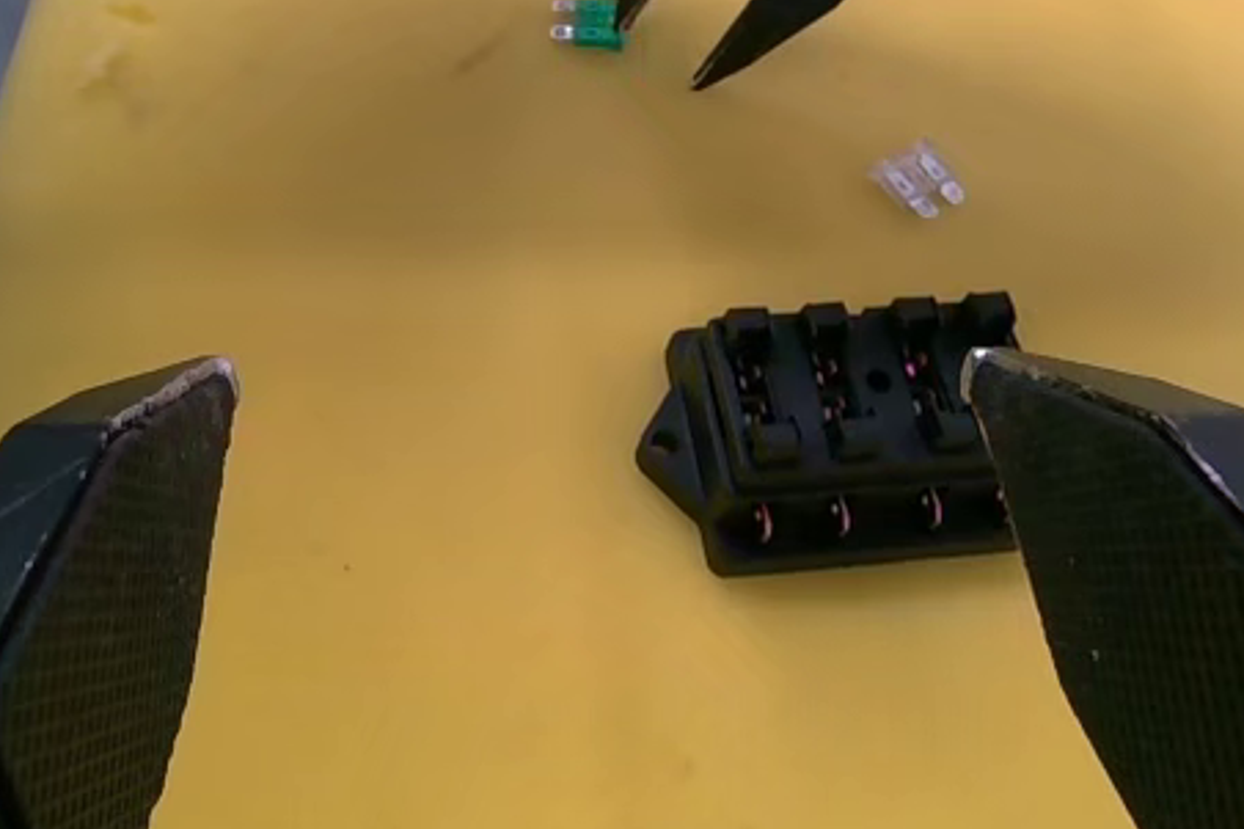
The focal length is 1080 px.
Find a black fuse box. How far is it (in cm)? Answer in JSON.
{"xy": [813, 433], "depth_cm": 19.6}
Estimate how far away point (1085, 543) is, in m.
0.084
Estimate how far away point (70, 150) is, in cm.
25.8
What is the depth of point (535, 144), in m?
0.266
